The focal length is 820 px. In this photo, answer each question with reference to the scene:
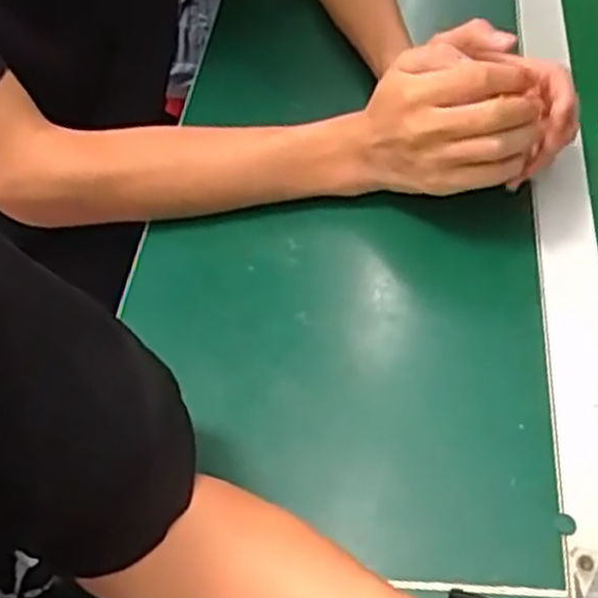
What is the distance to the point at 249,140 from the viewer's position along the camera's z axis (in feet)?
2.106

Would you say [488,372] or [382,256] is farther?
[382,256]

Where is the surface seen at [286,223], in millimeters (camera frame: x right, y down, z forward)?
(-9, -59, 640)

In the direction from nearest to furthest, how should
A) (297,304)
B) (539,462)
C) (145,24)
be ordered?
(539,462)
(297,304)
(145,24)

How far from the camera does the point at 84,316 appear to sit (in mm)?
402

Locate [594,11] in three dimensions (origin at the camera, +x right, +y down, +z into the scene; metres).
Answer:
(0.344, -0.334, 0.940)

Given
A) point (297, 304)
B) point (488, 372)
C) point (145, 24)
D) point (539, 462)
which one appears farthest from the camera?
point (145, 24)

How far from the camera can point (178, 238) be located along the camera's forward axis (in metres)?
0.636

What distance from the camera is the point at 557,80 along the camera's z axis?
57.3 cm

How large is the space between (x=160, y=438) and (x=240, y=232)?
0.248 m

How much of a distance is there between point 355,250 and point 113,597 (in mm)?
310

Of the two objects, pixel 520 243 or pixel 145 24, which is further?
pixel 145 24

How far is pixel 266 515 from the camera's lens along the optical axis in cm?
40.5

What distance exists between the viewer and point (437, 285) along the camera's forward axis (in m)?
0.595

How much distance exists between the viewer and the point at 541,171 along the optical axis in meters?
0.629

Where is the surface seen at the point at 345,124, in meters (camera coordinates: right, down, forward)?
(0.035, -0.131, 0.614)

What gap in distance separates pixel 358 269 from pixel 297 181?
0.289 feet

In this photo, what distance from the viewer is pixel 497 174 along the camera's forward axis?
553 mm

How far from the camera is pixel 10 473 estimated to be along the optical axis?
32.0 cm

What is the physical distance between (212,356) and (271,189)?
0.523ft

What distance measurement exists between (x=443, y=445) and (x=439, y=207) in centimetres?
20.2

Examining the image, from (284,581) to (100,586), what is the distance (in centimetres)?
10.3

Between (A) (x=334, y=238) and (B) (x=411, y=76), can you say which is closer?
(B) (x=411, y=76)
